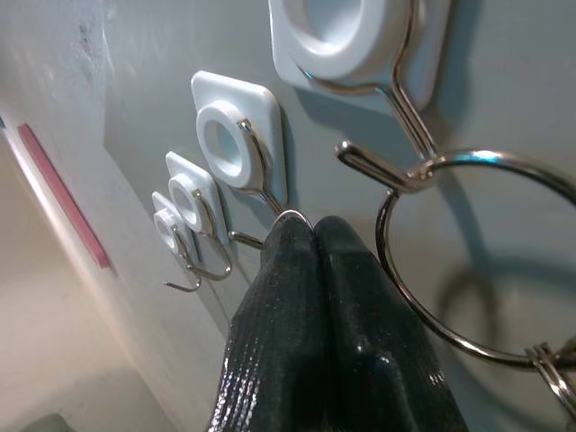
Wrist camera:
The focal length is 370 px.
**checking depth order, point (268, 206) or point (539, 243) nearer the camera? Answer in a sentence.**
Of point (268, 206) and point (539, 243), the shallower in depth is point (539, 243).

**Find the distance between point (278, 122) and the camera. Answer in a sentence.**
The z-distance from the camera to point (278, 122) is 4.4 inches.

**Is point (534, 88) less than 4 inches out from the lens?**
Yes.

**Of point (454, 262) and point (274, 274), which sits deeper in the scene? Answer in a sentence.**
Between point (274, 274) and point (454, 262), the one that lies farther from the camera is point (454, 262).

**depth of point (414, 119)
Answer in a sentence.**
Point (414, 119) sits 2.9 inches from the camera.

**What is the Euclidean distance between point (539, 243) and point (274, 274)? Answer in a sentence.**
Point (539, 243) and point (274, 274) are 2.1 inches apart.

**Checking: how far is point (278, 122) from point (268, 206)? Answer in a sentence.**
distance from point (278, 122) to point (268, 206) is roughly 1.4 inches

